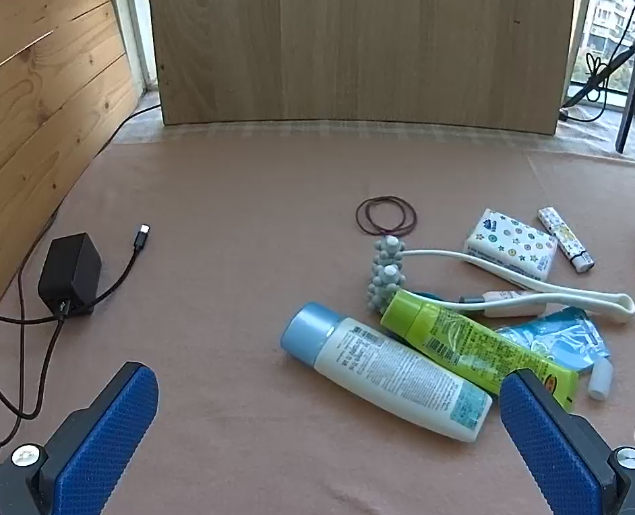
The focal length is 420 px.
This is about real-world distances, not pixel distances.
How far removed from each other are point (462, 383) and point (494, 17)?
17.14 inches

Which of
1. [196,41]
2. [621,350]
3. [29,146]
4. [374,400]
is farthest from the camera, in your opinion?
[196,41]

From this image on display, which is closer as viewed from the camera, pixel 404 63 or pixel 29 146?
pixel 29 146

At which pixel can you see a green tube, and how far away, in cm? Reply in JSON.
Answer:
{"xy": [474, 344], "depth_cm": 26.5}

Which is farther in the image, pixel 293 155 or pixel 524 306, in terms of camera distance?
pixel 293 155

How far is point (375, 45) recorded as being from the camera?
1.503ft

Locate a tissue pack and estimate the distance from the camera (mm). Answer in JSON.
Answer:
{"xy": [513, 239], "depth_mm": 323}

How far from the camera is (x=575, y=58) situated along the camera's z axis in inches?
19.94

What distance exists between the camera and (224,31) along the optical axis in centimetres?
45.7

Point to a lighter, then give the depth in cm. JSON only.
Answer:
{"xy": [567, 237], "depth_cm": 34.9}

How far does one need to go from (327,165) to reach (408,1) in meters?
0.229

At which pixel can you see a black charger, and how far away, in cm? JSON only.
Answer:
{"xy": [69, 274], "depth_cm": 29.3}

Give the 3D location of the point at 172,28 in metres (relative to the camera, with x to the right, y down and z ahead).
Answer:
(-0.189, -0.294, 0.454)

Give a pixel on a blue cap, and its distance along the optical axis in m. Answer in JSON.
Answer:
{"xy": [310, 332], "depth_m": 0.271}

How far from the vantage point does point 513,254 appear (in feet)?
1.029

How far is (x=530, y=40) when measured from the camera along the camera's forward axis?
16.91 inches

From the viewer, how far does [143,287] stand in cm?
33.7

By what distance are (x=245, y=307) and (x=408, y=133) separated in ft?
1.026

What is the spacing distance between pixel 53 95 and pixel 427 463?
52.2cm

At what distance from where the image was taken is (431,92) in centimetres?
48.8

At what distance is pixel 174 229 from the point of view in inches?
15.16

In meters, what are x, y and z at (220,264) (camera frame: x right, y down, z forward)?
(-0.084, 0.006, 0.353)
